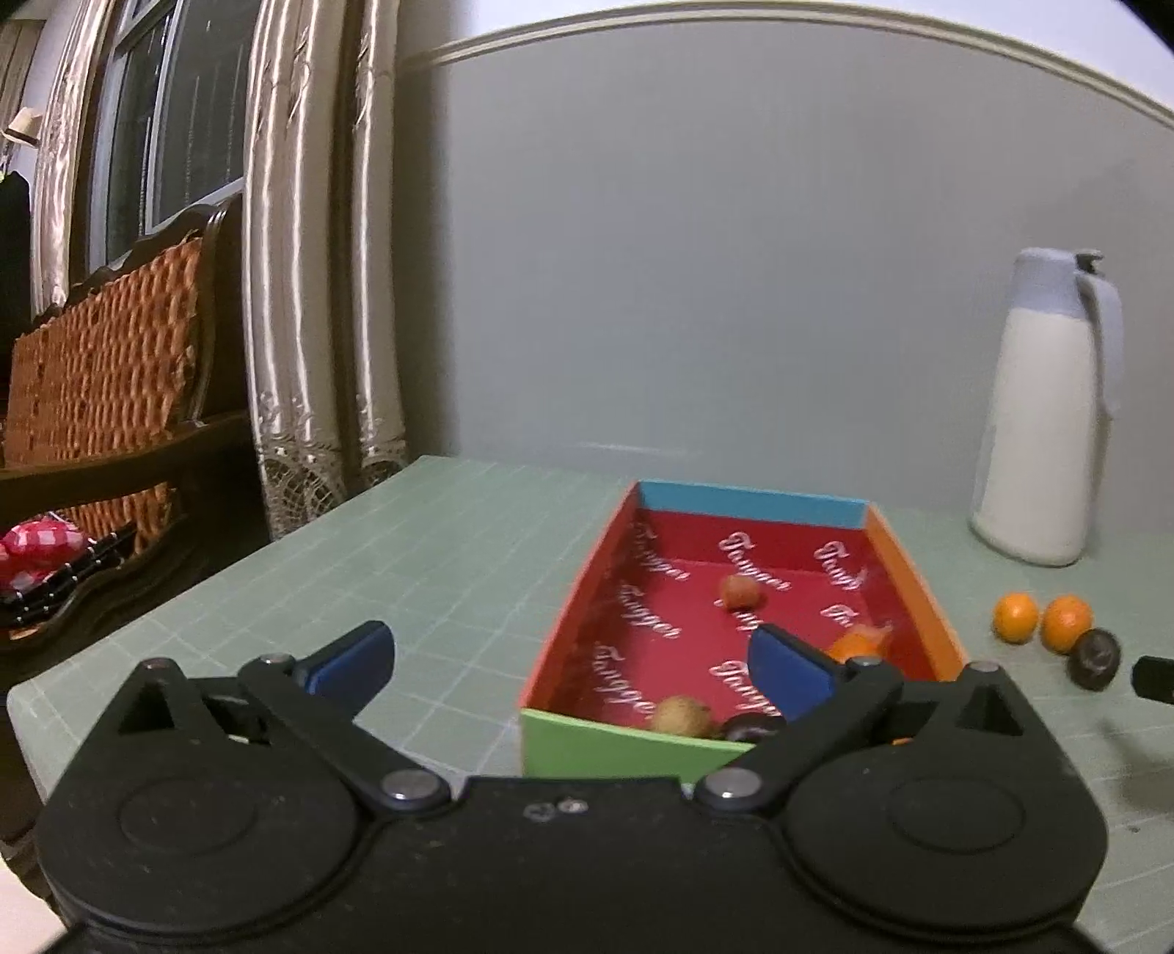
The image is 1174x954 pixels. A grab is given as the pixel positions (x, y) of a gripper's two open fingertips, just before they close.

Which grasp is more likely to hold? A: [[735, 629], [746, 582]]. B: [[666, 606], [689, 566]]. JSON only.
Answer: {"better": "A", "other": "misses"}

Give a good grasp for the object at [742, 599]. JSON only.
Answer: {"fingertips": [[696, 599], [784, 605]]}

